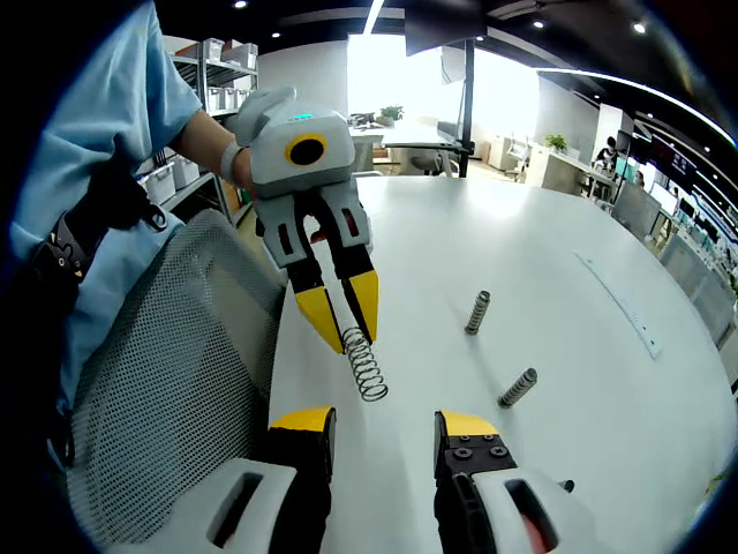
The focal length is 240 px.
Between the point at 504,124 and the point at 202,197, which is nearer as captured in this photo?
the point at 202,197

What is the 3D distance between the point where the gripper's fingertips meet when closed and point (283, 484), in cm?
8.4

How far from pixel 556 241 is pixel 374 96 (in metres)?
4.255

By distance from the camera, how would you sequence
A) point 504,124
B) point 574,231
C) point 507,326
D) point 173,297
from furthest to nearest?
point 504,124
point 574,231
point 507,326
point 173,297

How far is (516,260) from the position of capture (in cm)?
38.2

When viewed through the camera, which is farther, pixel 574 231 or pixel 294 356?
pixel 574 231

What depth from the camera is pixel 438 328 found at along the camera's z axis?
0.279m

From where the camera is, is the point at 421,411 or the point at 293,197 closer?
the point at 293,197

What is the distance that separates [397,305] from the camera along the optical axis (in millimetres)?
306

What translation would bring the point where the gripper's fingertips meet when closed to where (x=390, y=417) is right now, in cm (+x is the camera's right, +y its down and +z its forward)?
(0.5, 5.0, 7.9)

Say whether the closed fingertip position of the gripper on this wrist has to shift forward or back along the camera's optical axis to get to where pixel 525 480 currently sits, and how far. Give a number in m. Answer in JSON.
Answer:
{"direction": "back", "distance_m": 0.080}

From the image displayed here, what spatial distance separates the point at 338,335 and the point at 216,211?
232mm

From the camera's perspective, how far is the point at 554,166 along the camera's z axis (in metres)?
2.625

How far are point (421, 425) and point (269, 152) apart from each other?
245 millimetres

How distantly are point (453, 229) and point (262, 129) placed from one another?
1.307 ft

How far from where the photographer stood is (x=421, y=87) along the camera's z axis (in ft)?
9.822

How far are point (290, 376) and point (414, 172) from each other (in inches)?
115.31

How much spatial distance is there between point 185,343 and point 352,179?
0.224 meters

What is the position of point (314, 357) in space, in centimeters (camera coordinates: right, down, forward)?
(-7.1, 6.7, 25.0)

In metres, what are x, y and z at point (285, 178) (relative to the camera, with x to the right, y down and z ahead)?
(-0.066, -0.081, 0.148)

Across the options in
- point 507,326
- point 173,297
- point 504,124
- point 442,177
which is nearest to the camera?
point 173,297

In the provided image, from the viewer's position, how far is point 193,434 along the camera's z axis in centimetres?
14.5

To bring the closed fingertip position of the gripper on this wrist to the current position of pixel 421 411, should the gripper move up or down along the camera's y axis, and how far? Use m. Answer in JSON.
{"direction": "down", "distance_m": 0.047}

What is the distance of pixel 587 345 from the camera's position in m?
0.245

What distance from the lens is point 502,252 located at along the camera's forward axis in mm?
397

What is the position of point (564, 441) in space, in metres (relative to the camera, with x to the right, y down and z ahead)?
(0.190, 0.151, 0.163)

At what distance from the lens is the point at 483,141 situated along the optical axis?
377.2 centimetres
